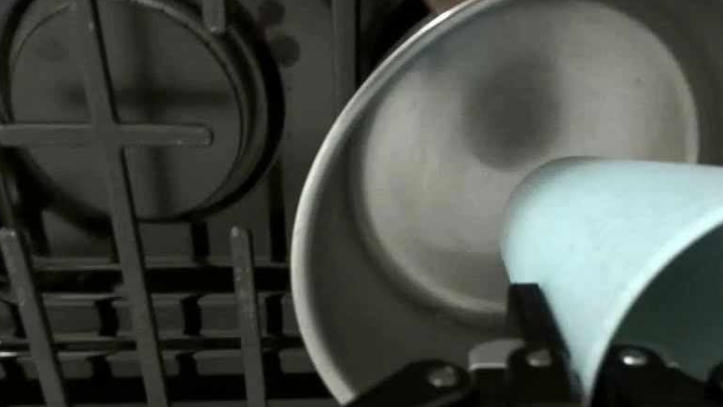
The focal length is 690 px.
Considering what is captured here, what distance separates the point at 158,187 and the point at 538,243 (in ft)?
0.696

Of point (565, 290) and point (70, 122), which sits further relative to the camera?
point (70, 122)

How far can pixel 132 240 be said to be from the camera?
32.7 cm

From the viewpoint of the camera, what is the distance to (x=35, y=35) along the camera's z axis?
12.29 inches

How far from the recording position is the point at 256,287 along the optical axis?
35.1 cm

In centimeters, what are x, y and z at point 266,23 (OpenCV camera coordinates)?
(-4.1, -7.9, 31.2)

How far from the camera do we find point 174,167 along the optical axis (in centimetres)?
33.8

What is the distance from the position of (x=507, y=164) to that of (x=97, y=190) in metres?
0.193

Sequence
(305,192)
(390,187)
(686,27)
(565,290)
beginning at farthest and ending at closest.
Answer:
(390,187) > (686,27) > (305,192) > (565,290)

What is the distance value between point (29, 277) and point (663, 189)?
29.0 centimetres

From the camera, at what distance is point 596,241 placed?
0.499 ft

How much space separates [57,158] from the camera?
33.0 cm

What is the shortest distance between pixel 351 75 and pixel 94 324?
19.4 centimetres

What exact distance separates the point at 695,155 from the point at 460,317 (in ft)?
0.437

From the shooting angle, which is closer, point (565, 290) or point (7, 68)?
point (565, 290)

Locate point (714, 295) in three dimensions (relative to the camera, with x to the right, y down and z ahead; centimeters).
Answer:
(10.9, 2.8, 20.3)

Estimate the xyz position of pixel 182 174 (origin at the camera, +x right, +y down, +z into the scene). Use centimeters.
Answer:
(-8.5, -1.4, 34.0)

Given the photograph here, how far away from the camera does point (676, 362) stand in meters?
0.210

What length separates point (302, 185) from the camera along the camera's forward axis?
13.70 inches

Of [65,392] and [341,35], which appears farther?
[65,392]

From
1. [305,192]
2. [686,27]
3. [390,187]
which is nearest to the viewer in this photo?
[305,192]

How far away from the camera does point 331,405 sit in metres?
0.387

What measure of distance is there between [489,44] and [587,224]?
13.1cm
